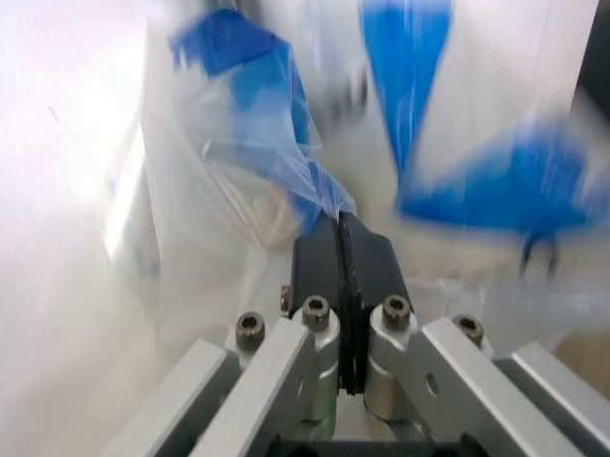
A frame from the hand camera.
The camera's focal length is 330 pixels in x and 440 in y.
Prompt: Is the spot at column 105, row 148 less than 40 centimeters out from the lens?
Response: Yes.

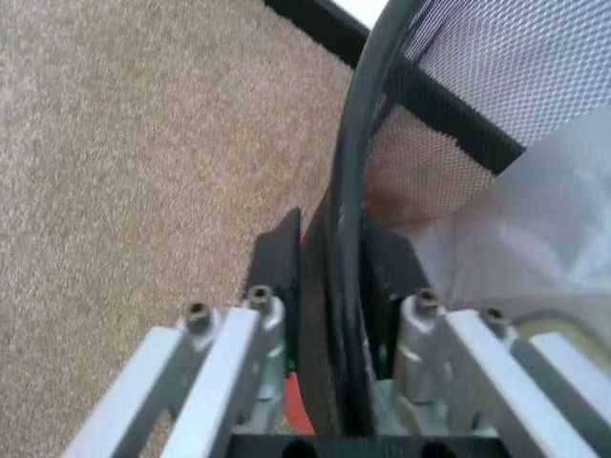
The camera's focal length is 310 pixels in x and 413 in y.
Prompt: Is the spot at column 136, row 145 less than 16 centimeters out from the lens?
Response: No.

